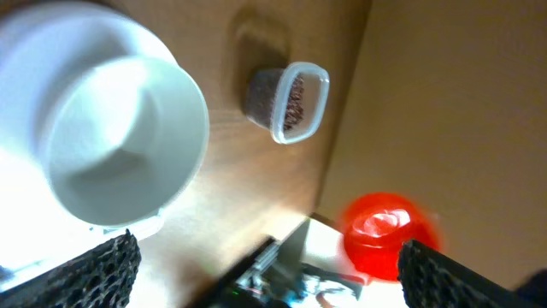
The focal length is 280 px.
distance, fingertips to the bowl at (122,144)	18.0 cm
